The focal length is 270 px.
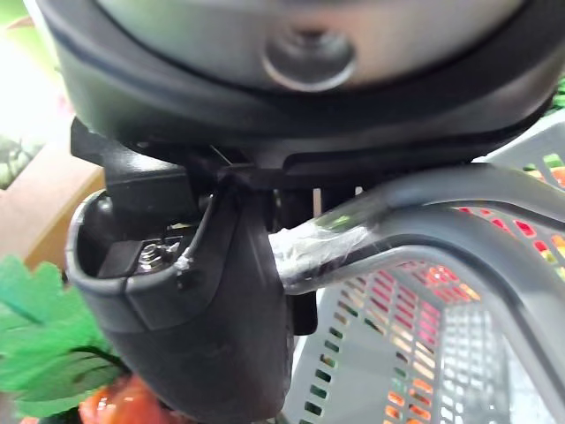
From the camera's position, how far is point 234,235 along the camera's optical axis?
0.217 ft

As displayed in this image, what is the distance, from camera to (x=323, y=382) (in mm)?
239

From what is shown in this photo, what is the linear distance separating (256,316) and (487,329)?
13.08 inches

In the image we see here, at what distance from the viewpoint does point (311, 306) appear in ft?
0.347

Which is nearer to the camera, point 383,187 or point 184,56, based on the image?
point 184,56

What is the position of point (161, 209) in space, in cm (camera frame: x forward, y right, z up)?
(6.4, -3.0, 0.2)

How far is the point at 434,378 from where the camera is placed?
0.973ft

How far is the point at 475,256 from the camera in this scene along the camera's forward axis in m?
0.062

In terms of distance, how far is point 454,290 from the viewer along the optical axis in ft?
1.066

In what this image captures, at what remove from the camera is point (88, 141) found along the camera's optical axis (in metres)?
0.068

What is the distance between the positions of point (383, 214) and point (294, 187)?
0.024 meters

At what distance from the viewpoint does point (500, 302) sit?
0.194 ft

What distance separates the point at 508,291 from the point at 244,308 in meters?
0.061

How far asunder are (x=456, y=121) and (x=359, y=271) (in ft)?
0.136

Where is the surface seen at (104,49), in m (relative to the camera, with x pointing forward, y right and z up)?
(0.047, -0.032, 0.029)

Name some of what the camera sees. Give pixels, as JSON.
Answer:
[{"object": "basket handle", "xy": [397, 221]}]
